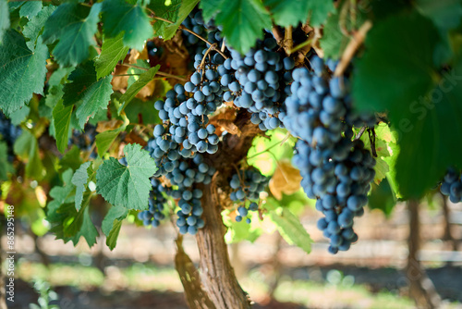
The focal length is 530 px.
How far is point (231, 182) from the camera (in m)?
0.795
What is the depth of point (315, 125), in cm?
49.4
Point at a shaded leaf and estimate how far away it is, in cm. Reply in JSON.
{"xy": [127, 179], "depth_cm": 67.7}
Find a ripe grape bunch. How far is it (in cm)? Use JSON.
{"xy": [330, 150], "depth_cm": 51.1}
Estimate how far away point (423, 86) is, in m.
0.461
